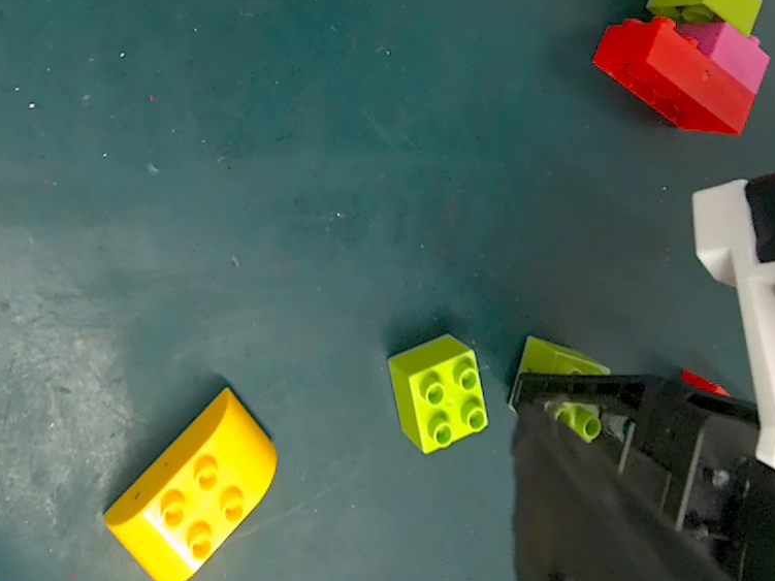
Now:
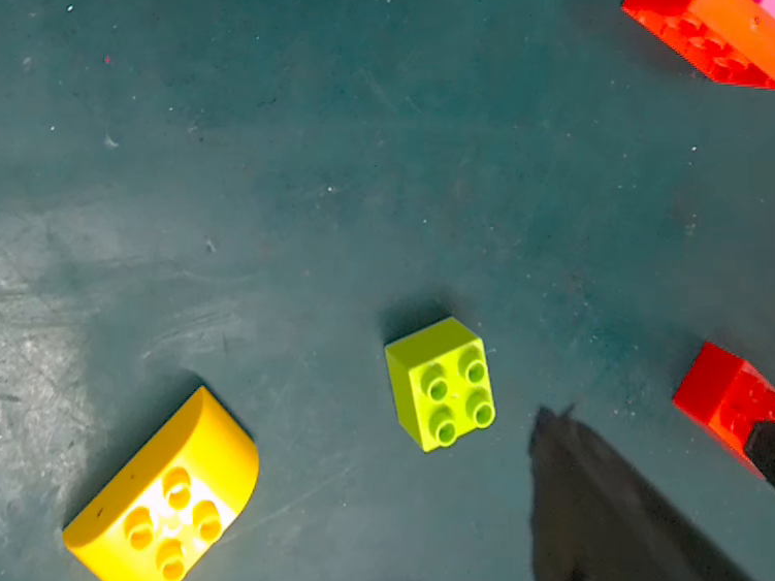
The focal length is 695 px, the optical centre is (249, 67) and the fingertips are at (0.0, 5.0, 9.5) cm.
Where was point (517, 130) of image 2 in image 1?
[502, 167]
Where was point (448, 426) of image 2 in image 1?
[444, 429]
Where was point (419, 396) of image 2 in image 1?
[418, 400]
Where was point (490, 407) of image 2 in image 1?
[482, 413]
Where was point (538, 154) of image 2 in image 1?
[521, 189]
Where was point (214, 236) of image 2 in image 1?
[238, 253]
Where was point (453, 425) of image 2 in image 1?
[449, 428]
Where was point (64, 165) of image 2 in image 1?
[114, 187]
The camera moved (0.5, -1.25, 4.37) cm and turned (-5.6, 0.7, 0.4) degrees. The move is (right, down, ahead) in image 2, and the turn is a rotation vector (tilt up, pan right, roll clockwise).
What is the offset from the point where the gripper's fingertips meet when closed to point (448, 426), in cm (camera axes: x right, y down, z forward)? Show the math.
Same point in image 1: (444, 429)
Lens distortion: small
Without the rotation = (444, 429) rotated by (5.6, -0.7, -0.4) degrees = (429, 344)
Disparity in y = 344 - 426 = -82 px
Pixels from centre = 344 - 67 = 277 px
Depth = (focal length * move down - pixels from centre * move ahead) / disparity = (695 * (-1.25) - 277 * 4.37) / (-82) = (-868.75 - 1210.49) / (-82) = -2079.24 / (-82) = 25.4 cm
Right of the camera ~ 7.3 cm
Down from the camera ~ 12.3 cm
Offset = (right, down, depth) - fingertips = (7.3, 12.3, 25.4) - (0.0, 5.0, 9.5) = (7.3, 7.3, 15.9) cm
Between the fingers? no
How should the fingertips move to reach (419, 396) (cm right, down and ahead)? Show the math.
Same point in image 1: (418, 400)
Lens distortion: small
Without the rotation = (418, 400) rotated by (5.6, -0.7, -0.4) degrees = (404, 318)
Disparity in y = 318 - 396 = -78 px
Pixels from centre = 318 - 67 = 251 px
Depth = (focal length * move down - pixels from centre * move ahead) / disparity = (695 * (-1.25) - 251 * 4.37) / (-78) = (-868.75 - 1096.87) / (-78) = -1965.62 / (-78) = 25.2 cm
Right of the camera ~ 6.2 cm
Down from the camera ~ 11.2 cm
Offset = (right, down, depth) - fingertips = (6.2, 11.2, 25.2) - (0.0, 5.0, 9.5) = (6.2, 6.2, 15.7) cm
Between the fingers? no
